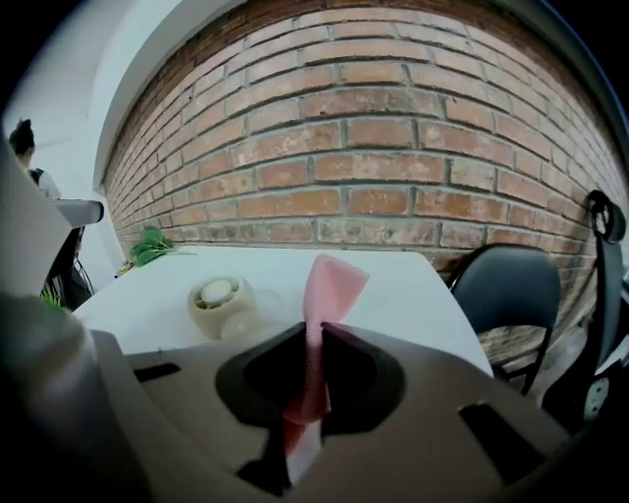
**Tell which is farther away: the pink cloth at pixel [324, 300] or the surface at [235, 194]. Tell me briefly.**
The surface at [235, 194] is farther.

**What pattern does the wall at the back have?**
Rows of bricks with pale mortar lines

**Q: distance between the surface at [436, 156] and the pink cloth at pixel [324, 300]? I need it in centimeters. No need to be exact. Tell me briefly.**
I get 29 centimeters.

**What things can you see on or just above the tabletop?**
Pink cloth, cream round object, green leaves

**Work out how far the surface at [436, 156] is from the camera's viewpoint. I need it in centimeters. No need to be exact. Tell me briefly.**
Its depth is about 18 centimeters.

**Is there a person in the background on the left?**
Yes, someone with dark hair

